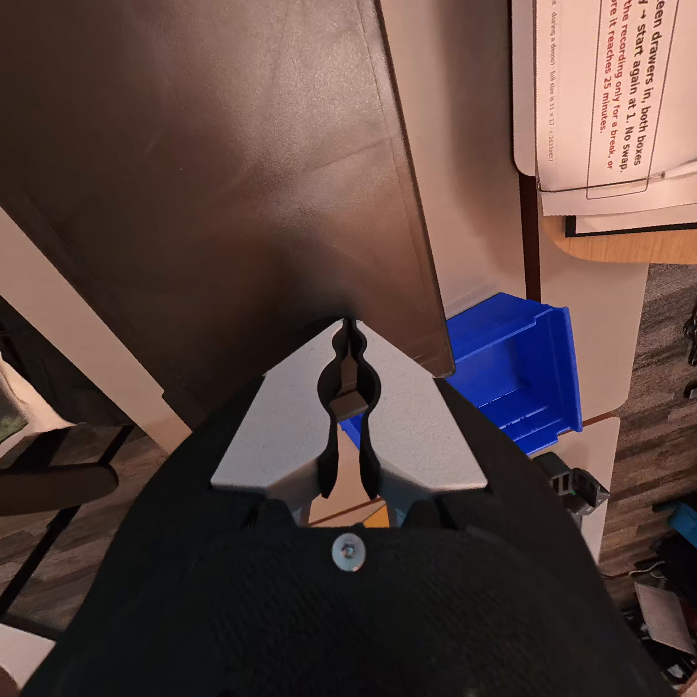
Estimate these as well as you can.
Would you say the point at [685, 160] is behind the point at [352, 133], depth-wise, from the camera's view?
yep
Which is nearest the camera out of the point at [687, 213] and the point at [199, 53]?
the point at [199, 53]
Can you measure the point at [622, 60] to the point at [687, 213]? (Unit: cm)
11 centimetres
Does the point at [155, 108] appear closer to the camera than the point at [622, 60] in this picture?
yep
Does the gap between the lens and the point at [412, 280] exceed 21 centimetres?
nope
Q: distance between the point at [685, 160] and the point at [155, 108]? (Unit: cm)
30 centimetres
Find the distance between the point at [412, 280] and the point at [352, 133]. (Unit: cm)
7 centimetres
